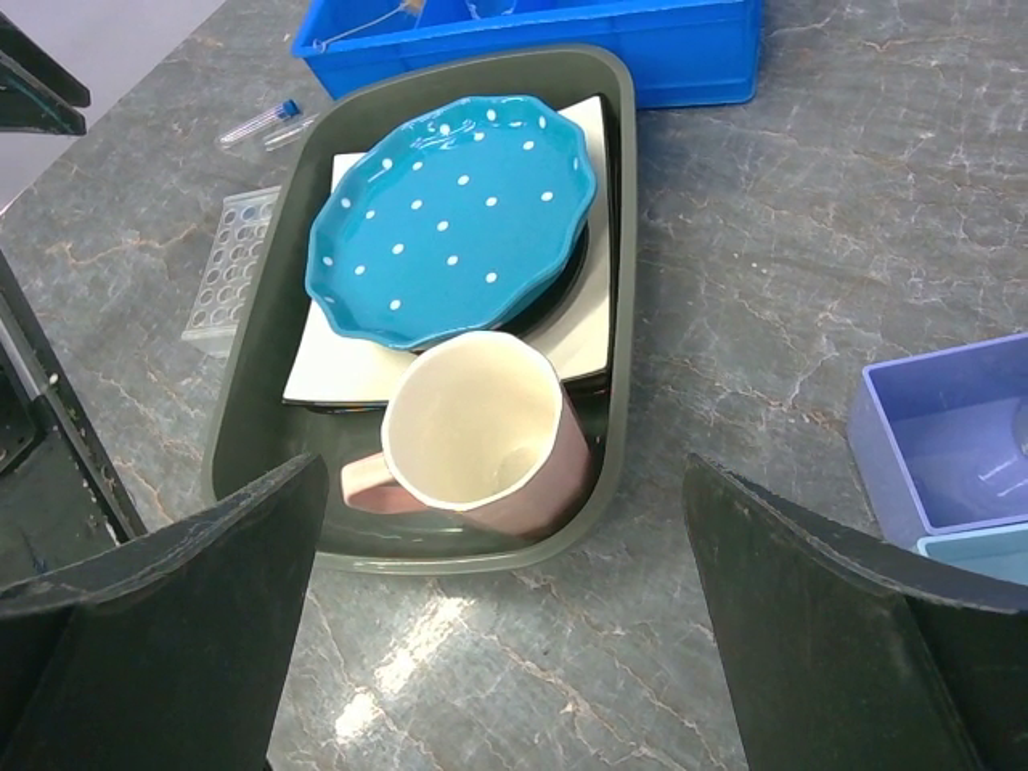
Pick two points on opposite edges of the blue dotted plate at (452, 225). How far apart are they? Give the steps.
Real span ~ 19.0 cm
Edges: (323, 310), (584, 136)
Span in the image = sqrt((584 - 323)**2 + (310 - 136)**2) = 314 px
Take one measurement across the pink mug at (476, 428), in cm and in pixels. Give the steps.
Real span ~ 9.4 cm
Edges: (386, 415), (587, 445)
Span in the image = sqrt((587 - 386)**2 + (445 - 415)**2) = 203 px
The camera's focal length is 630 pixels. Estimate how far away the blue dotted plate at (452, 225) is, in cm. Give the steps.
Depth = focal length * real span / span in the image = 630 * 19.0 / 314 = 38.1 cm
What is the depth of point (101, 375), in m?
0.535
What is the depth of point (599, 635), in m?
0.327
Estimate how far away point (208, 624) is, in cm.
9.2
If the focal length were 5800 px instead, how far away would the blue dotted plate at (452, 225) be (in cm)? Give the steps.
Depth = focal length * real span / span in the image = 5800 * 19.0 / 314 = 351.0 cm
